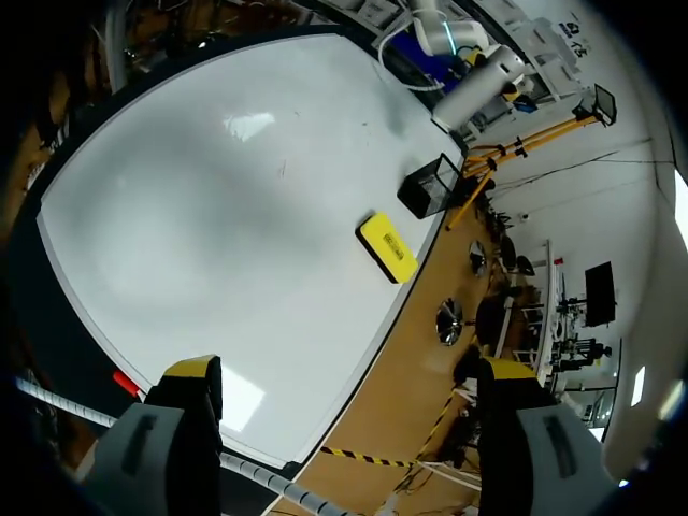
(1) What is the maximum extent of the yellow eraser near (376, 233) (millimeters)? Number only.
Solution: 112
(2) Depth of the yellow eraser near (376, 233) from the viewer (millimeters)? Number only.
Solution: 326
